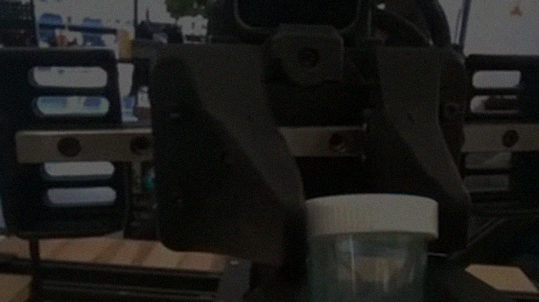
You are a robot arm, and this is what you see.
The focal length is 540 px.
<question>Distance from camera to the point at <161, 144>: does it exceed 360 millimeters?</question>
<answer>no</answer>
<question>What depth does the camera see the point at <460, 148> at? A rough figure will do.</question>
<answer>160 millimeters</answer>
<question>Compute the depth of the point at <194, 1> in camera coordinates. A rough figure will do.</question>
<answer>2201 millimeters</answer>
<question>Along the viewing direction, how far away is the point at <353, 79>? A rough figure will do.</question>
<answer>177 millimeters</answer>
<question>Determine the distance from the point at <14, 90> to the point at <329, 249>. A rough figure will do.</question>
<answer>112 millimeters</answer>
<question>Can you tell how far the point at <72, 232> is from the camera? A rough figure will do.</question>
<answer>170 millimeters</answer>
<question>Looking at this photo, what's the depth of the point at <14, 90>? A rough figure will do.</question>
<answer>162 millimeters</answer>
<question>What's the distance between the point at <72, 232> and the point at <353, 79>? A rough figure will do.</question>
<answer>101 millimeters</answer>
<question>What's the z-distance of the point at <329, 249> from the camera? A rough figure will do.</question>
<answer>96 millimeters</answer>
